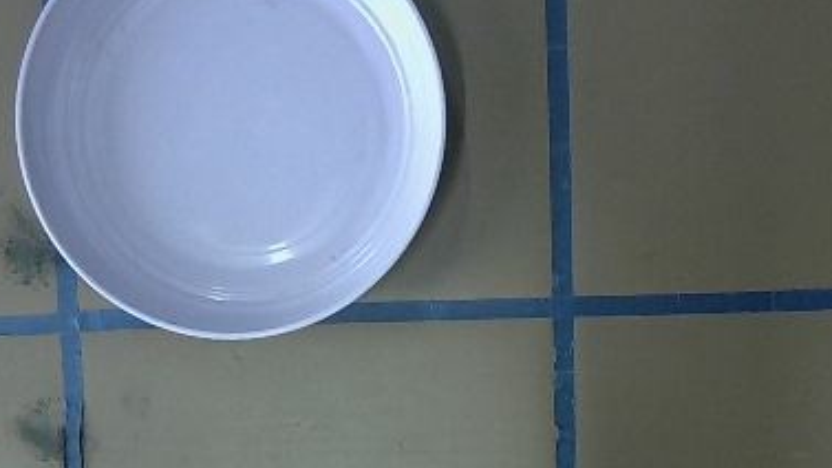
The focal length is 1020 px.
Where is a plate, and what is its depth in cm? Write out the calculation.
Location: (230, 113)
Edge pixels: (16, 119), (446, 119)
Size in pixels = 446 - 16 = 430 px
Actual size ~ 19.9 cm
Depth = focal length * actual size / size in pixels = 1020 * 19.9 / 430 = 47.2 cm
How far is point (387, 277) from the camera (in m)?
0.488
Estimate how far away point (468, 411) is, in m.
0.490
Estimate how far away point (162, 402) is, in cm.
49.8
